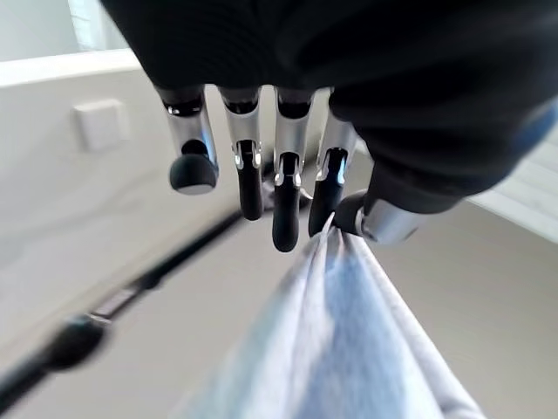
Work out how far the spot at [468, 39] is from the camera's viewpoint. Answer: 1.7 in.
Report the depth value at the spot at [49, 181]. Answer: 20.4 in.
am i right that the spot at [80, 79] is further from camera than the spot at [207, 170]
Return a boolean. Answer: True
